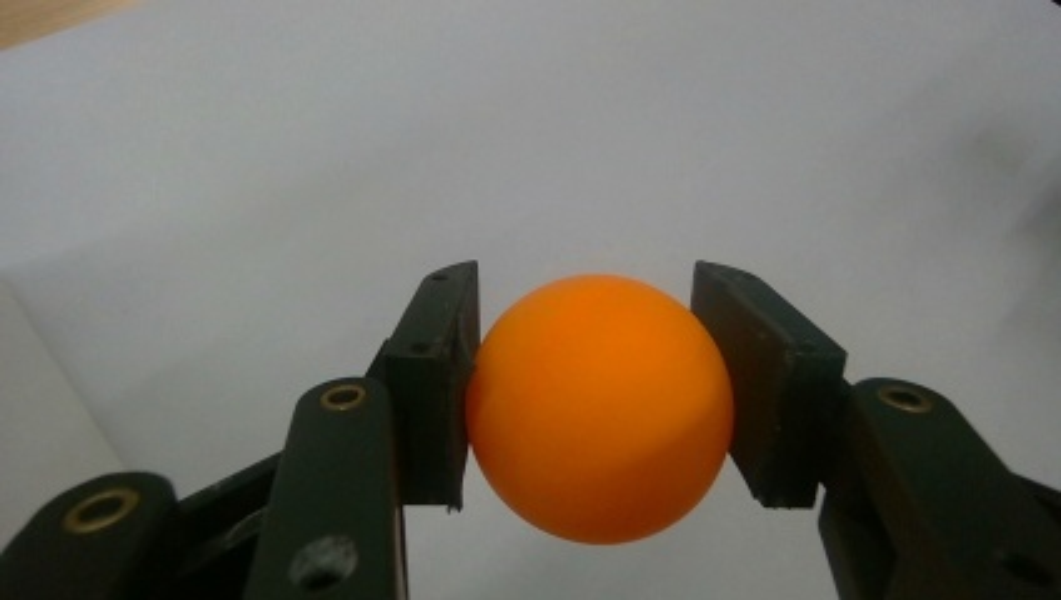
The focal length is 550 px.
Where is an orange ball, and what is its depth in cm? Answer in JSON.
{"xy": [601, 393], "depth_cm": 7.9}
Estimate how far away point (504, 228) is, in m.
0.243
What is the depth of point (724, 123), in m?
0.290
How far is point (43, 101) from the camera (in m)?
0.245
